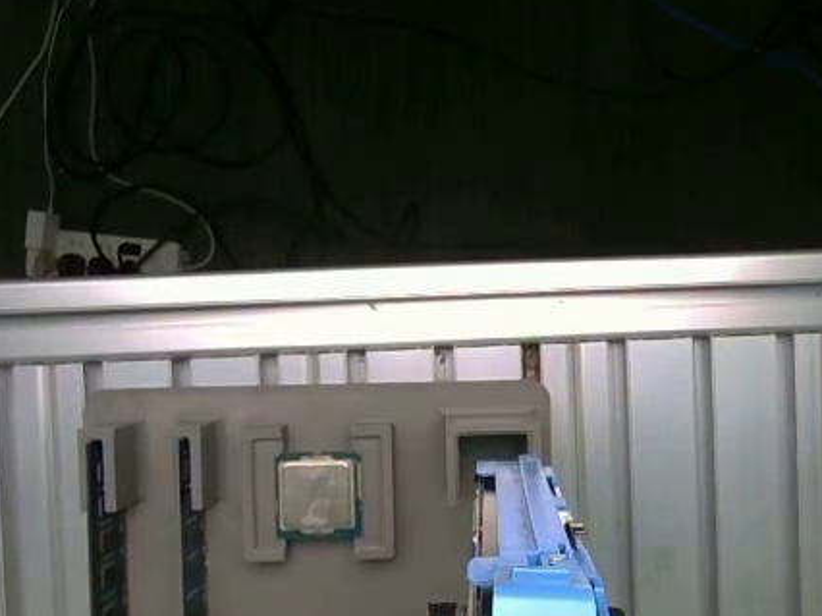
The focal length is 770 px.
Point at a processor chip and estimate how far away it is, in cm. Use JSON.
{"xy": [319, 485], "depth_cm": 32.7}
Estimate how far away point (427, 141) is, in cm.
117.6
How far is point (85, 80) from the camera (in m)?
1.157
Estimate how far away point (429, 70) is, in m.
1.174
